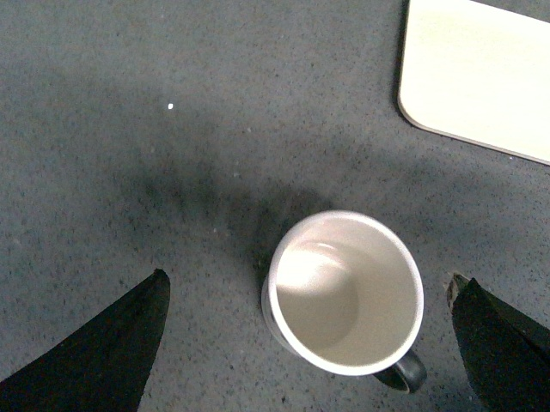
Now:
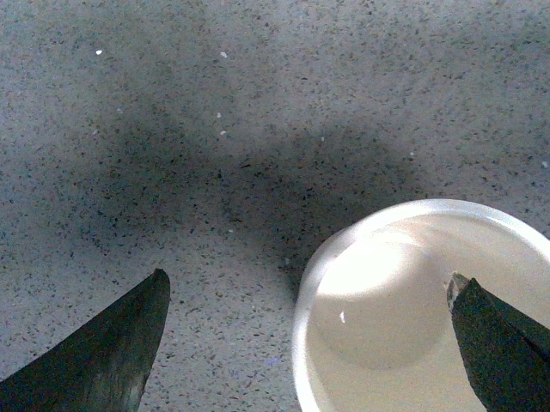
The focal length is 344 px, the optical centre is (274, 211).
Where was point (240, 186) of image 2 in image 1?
[240, 208]
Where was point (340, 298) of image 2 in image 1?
[289, 293]
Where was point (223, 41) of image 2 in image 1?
[250, 122]
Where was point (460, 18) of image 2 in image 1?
[391, 149]
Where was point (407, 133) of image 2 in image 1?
[350, 204]
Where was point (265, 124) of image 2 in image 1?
[265, 175]
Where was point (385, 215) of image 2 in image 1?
[327, 218]
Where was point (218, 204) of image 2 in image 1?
[222, 215]
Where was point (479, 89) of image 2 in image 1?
[396, 190]
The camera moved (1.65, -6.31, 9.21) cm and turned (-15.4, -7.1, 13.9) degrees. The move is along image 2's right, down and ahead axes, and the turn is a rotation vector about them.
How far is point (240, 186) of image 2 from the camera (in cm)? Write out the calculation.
Same point in image 1: (240, 208)
Lens distortion: small
Corrected for the turn = (240, 208) rotated by (15.4, 7.1, -13.9) degrees = (271, 118)
Shift in y = 118 - 186 = -68 px
Pixels from centre = 118 - 211 = -93 px
Depth = (focal length * move down - pixels from centre * move ahead) / shift = (344 * (-6.31) - (-93) * 9.21) / (-68) = (-2170.64 - (-856.53)) / (-68) = -1314.11 / (-68) = 19.3 cm
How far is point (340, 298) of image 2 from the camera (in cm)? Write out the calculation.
Same point in image 1: (289, 293)
Lens distortion: small
Corrected for the turn = (289, 293) rotated by (15.4, 7.1, -13.9) degrees = (339, 189)
Shift in y = 189 - 298 = -109 px
Pixels from centre = 189 - 211 = -22 px
Depth = (focal length * move down - pixels from centre * move ahead) / shift = (344 * (-6.31) - (-22) * 9.21) / (-109) = (-2170.64 - (-202.62)) / (-109) = -1968.02 / (-109) = 18.1 cm
